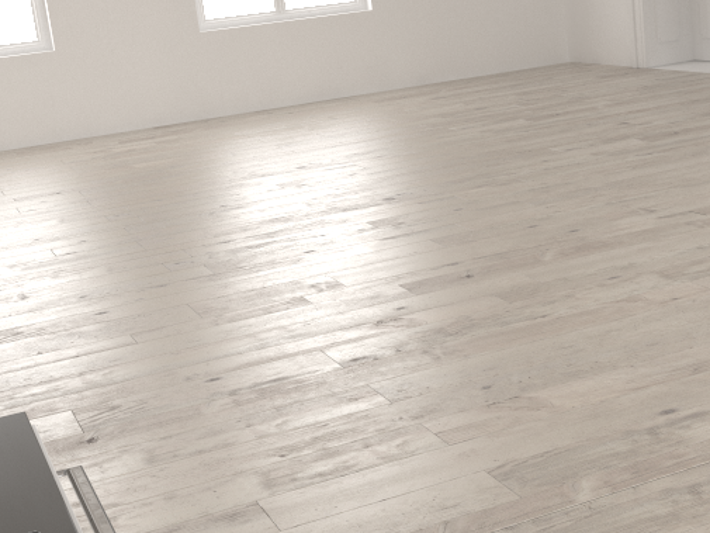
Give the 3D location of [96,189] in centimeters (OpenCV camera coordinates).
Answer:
(-180, -54, 882)

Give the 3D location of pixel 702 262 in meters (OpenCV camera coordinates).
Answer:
(1.46, -0.02, 5.15)

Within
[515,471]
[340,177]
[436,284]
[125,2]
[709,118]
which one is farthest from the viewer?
[125,2]

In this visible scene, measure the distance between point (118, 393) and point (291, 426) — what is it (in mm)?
828

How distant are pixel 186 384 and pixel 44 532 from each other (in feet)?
10.5

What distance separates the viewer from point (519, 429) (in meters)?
3.67

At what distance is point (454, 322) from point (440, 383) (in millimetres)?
659

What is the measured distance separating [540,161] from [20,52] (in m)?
5.75

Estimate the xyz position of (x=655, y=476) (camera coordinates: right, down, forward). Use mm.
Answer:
(795, 553, 3246)

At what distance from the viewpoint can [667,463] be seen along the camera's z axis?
10.9 feet

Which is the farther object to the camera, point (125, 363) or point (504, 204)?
point (504, 204)

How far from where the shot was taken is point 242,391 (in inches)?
170

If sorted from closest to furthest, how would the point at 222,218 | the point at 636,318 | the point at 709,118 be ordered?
the point at 636,318 → the point at 222,218 → the point at 709,118

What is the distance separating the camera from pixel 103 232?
23.9ft

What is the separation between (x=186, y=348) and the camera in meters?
4.89

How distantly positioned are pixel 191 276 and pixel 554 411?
2.66 meters

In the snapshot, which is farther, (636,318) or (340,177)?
(340,177)

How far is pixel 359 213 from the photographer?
6.97 meters

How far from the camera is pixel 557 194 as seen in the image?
6.81 m

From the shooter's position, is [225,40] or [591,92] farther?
[225,40]

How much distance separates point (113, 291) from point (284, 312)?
110 cm

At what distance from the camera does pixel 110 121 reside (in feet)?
38.7

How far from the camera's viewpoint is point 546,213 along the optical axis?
6.41m
